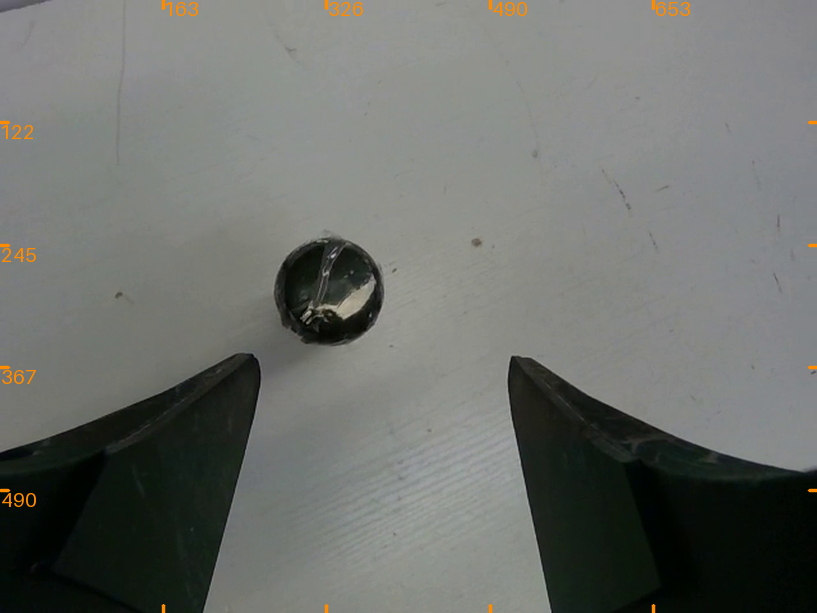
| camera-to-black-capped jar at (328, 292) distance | 187 millimeters |
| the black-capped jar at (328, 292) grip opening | 41 millimeters |
